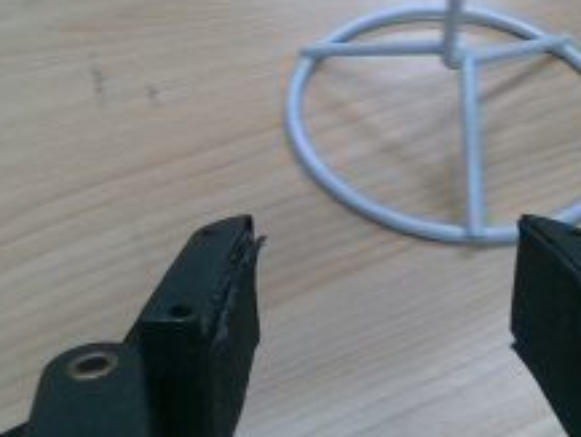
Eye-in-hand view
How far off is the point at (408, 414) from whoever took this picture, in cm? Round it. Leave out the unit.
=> 16
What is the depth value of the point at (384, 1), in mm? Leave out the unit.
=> 287
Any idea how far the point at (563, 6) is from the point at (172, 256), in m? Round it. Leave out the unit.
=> 0.22
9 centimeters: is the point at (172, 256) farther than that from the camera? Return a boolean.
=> true
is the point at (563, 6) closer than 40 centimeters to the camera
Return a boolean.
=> true
